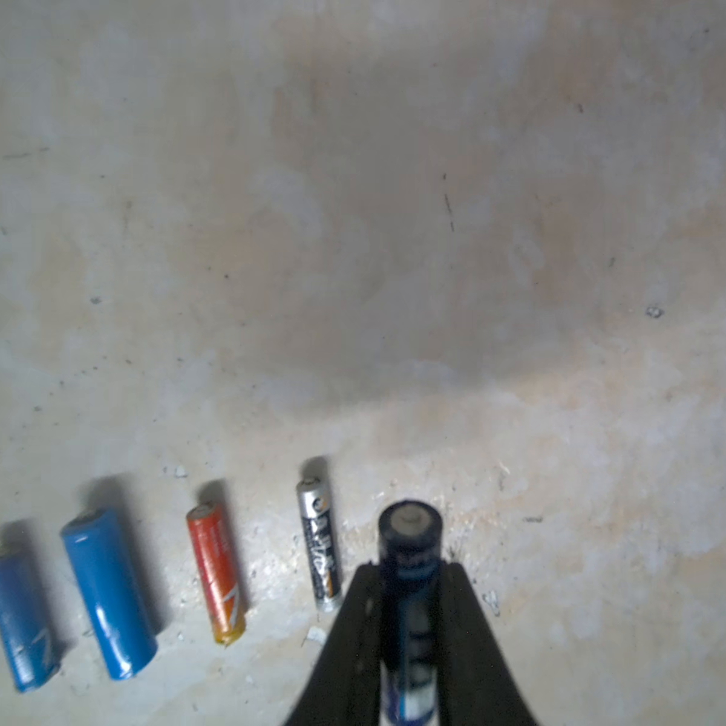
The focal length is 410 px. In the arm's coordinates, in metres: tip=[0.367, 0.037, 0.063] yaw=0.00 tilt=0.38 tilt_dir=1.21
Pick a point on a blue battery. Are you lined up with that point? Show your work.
Blue battery: pixel (91, 535)
Where the gripper would land: (393, 589)
Error right in the picture ≈ -0.086 m
Error up in the picture ≈ -0.002 m
Picture right, in the arm's axes = (cos(yaw), sin(yaw)) = (cos(0.00), sin(0.00)) = (1.000, 0.000)
Picture up, in the arm's axes = (-sin(yaw), cos(yaw)) = (0.000, 1.000)
Move = error right · picture right + error up · picture up = -0.086 · (1.000, 0.000) + (-0.002) · (0.000, 1.000) = (-0.086, -0.002) m
Target = tip + move = (0.367, 0.037) + (-0.086, -0.002) = (0.281, 0.035) m
Length of the move = √((-0.086)² + (-0.002)²) = 0.086 m
Lined up (within 0.02 m)? 0.086 ≥ 0.02, so no
